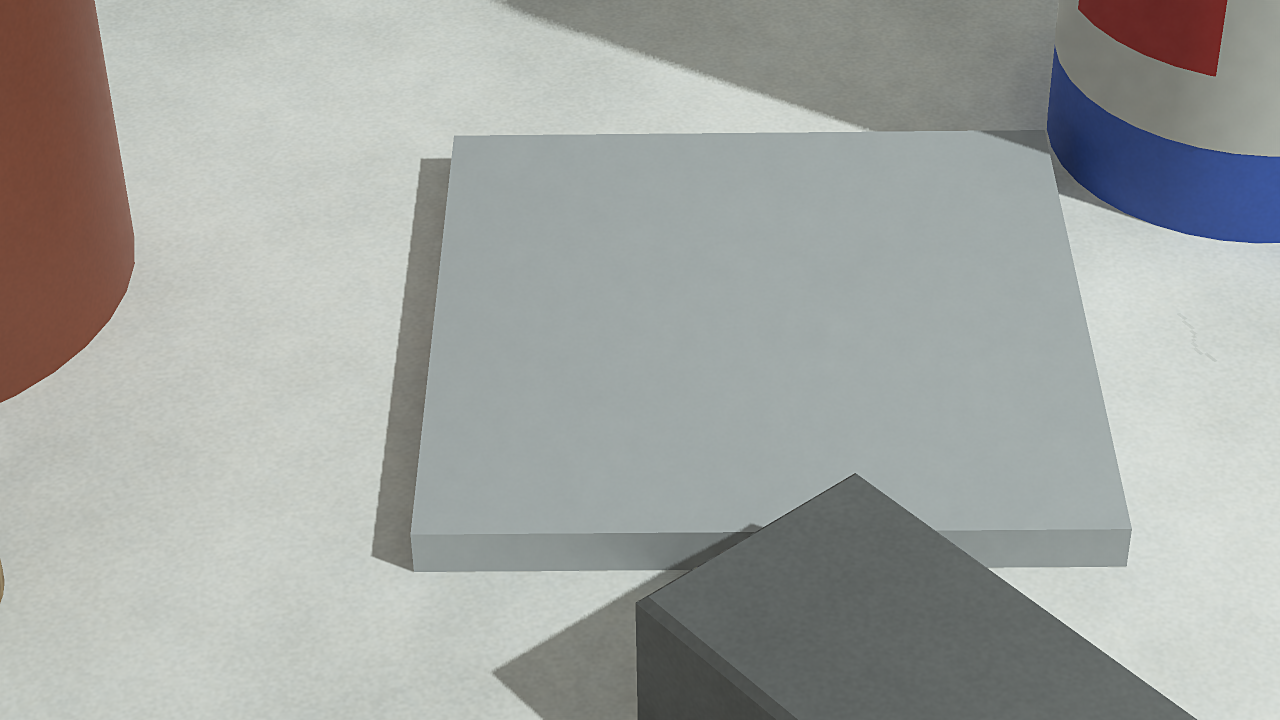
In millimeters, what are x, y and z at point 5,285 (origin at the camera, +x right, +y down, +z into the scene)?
(-83, -10, 331)

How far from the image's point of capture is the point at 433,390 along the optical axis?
0.331m

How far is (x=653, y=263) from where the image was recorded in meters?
0.352

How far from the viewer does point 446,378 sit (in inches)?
13.10

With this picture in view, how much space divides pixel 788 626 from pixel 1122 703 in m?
0.036

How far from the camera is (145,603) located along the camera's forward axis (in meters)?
0.309

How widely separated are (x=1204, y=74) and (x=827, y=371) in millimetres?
69

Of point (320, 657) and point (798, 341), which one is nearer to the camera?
point (320, 657)

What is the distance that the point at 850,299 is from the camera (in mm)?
345

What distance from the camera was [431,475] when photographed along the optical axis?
1.042ft

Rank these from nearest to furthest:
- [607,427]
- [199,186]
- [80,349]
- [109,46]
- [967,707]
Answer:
[967,707], [607,427], [80,349], [199,186], [109,46]

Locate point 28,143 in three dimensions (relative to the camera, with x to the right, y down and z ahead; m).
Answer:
(-0.078, -0.028, 0.325)

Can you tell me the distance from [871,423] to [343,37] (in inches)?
5.17

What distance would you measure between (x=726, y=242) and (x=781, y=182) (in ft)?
0.055

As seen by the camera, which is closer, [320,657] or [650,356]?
[320,657]

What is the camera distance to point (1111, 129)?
36.5 cm

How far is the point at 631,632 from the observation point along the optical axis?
304 mm
